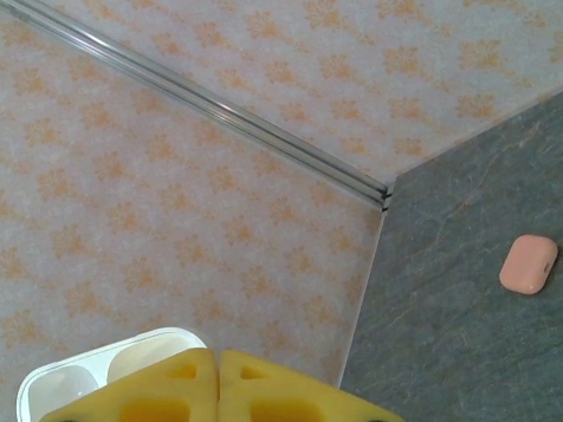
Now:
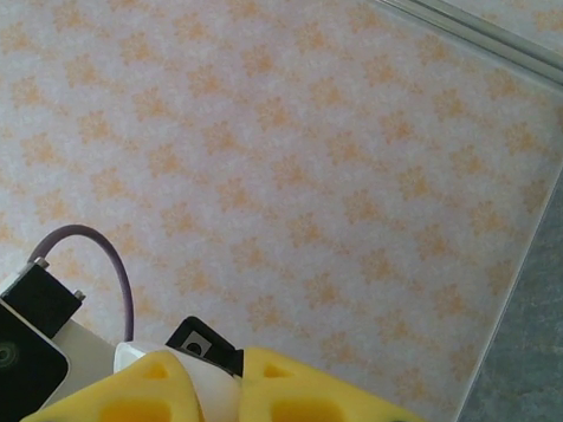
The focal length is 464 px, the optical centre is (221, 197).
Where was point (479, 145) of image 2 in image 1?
[308, 246]
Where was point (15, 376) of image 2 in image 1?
moved
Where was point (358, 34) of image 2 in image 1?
[203, 147]
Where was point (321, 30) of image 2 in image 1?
[169, 141]
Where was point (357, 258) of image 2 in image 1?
hidden
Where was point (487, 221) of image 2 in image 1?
[319, 314]
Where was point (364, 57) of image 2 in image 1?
[208, 167]
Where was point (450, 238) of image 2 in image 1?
[289, 332]
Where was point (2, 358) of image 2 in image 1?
moved
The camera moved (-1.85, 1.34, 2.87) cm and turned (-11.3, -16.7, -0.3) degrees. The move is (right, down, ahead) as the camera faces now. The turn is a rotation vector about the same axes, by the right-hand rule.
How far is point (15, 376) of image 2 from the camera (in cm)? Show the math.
Same point in image 1: it moved, so can't triangulate
Depth ≈ 14.2 cm
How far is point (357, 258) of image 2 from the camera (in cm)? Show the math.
Same point in image 1: hidden, so can't triangulate
Depth ≈ 71.6 cm
